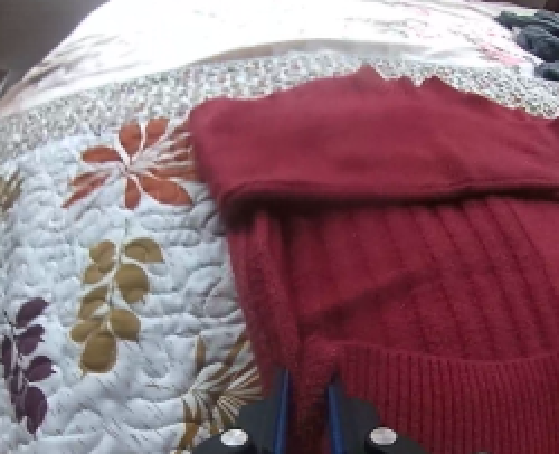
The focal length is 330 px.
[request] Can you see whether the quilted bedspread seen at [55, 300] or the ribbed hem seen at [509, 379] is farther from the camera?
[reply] quilted bedspread
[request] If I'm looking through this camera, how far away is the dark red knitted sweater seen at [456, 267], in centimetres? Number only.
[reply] 18.9
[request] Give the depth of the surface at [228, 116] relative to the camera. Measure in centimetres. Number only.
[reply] 29.2
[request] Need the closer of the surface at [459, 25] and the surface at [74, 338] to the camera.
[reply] surface at [74, 338]
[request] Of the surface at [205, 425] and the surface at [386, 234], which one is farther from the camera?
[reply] surface at [386, 234]
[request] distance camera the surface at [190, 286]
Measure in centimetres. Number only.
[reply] 19.4
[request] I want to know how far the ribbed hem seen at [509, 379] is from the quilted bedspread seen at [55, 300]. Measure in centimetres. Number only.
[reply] 28.1
